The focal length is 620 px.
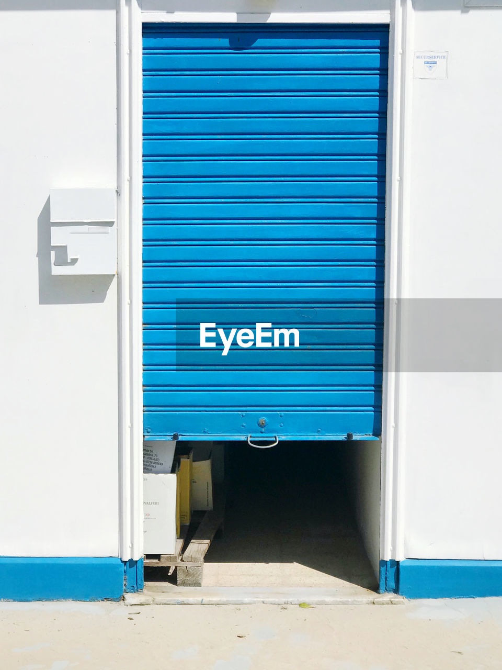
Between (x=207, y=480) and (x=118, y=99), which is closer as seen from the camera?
(x=118, y=99)

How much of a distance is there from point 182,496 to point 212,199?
2356mm

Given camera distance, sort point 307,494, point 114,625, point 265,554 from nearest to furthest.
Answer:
point 114,625, point 265,554, point 307,494

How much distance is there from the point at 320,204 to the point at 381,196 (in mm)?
421

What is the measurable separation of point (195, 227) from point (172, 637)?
2.67 m

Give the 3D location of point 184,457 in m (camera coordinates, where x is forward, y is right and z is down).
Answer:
(4.95, -0.53, 0.98)

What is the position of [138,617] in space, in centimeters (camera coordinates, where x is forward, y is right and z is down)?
(411, -75, 187)

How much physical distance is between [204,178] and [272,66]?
0.88 meters

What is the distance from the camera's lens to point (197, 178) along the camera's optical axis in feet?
14.1

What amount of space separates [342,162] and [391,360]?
1408 mm

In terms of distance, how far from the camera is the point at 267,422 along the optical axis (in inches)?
173

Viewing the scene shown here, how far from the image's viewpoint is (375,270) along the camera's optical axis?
14.2 ft

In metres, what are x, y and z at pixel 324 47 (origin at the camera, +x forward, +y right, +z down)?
(4.22, 0.50, -1.95)

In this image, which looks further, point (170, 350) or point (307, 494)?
point (307, 494)

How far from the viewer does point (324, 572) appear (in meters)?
4.69

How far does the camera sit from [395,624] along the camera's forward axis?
4.02 meters

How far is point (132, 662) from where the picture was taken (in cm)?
362

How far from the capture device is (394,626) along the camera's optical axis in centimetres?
399

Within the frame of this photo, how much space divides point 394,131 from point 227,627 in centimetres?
344

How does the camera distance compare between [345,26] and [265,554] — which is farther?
[265,554]

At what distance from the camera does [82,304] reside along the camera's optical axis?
4.26 m

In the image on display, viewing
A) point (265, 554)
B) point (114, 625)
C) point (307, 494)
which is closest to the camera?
point (114, 625)

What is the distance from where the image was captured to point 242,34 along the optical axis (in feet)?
13.8
